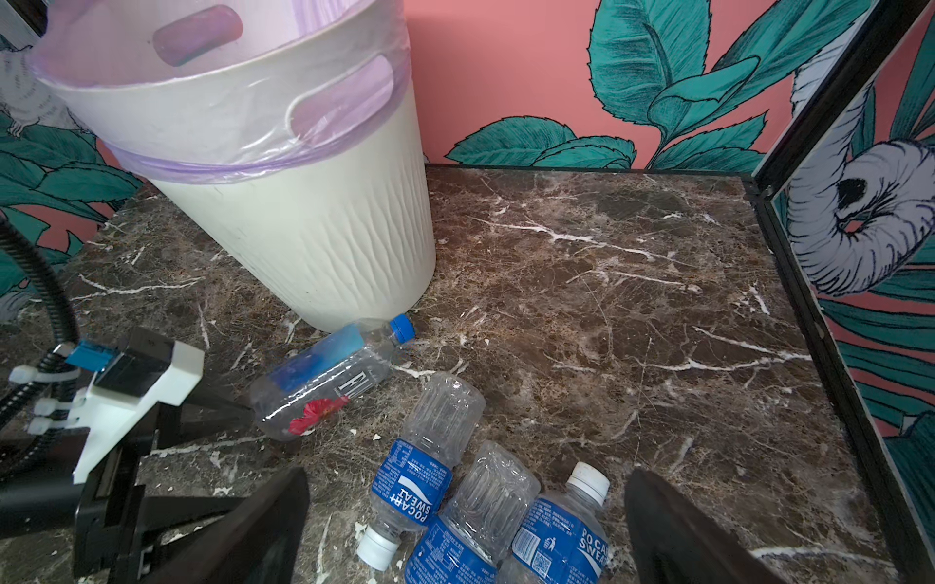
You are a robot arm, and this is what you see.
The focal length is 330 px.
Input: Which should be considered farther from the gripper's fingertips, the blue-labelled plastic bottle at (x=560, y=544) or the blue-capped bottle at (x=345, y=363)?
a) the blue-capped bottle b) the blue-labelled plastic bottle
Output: a) the blue-capped bottle
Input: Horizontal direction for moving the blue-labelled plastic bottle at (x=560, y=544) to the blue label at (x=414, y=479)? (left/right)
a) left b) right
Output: a) left
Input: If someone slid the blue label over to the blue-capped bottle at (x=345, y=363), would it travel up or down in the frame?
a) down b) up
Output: b) up
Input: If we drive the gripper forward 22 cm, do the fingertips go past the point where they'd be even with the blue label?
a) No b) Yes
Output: b) Yes
